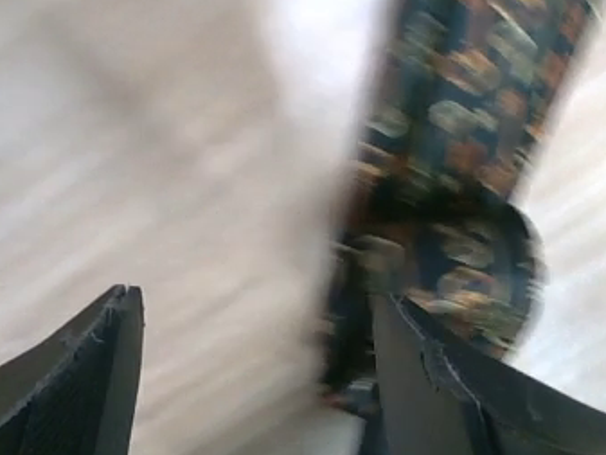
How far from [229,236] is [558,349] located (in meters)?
0.137

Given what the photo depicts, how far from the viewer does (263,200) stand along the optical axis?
21.3 centimetres

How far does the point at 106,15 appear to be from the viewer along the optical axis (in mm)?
176

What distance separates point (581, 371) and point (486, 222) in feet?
0.347

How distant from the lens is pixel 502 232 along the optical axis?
204 mm

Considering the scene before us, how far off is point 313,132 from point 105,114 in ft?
0.193

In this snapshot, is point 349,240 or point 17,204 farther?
point 349,240

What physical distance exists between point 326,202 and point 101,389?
4.68 inches

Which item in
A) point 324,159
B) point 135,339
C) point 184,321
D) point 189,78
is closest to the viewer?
point 135,339

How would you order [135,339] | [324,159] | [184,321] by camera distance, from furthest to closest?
[184,321] > [324,159] > [135,339]

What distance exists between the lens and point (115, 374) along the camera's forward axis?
4.76 inches

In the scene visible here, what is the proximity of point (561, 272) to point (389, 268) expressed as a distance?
0.080 metres

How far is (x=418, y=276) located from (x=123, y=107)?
0.094 m

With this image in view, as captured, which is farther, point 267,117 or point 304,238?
point 304,238

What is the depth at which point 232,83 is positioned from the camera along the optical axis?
7.57 inches

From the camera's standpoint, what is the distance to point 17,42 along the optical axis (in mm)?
175

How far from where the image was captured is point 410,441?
114 millimetres

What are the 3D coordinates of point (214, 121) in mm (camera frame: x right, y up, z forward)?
(-25, 30, 197)

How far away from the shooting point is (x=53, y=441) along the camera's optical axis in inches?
3.37

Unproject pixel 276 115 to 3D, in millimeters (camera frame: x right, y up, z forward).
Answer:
(-8, 32, 200)

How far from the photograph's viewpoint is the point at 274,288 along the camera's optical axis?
0.230 meters

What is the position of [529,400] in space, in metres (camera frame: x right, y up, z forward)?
(0.028, -0.021, 0.087)
